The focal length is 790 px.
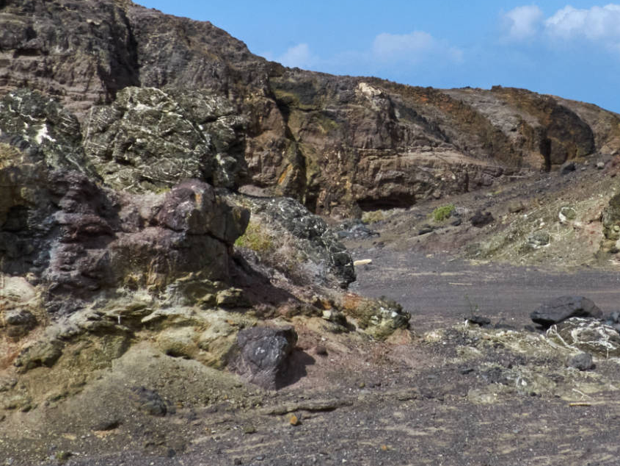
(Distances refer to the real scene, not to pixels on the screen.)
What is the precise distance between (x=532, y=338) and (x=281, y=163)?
26580 mm

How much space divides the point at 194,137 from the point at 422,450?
37.0 ft

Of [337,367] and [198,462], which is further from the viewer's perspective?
[337,367]

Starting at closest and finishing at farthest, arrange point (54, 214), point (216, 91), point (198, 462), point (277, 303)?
point (198, 462), point (54, 214), point (277, 303), point (216, 91)

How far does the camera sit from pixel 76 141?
15074 mm

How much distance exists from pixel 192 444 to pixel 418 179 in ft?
106

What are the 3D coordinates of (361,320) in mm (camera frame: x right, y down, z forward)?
(758, 1232, 11350)

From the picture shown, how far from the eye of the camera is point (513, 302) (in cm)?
1683

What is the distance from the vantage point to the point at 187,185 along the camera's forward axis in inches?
383

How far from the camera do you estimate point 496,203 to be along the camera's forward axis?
33.5m

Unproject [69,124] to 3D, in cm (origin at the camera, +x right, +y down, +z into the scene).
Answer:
(-420, -196, 1489)

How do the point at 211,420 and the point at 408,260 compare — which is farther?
the point at 408,260

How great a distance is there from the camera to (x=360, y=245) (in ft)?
102

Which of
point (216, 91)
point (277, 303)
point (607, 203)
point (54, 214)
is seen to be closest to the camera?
point (54, 214)

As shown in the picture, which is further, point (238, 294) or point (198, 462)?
point (238, 294)

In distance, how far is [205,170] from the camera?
651 inches

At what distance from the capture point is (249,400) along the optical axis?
338 inches

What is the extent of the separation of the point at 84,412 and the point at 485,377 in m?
4.55

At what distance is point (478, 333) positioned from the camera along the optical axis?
11.5 meters

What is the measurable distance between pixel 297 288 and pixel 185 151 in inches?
249

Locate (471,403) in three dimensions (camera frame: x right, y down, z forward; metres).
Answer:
(1.81, 1.91, 8.75)

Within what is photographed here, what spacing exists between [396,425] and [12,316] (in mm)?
3836

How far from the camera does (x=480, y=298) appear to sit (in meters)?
17.5
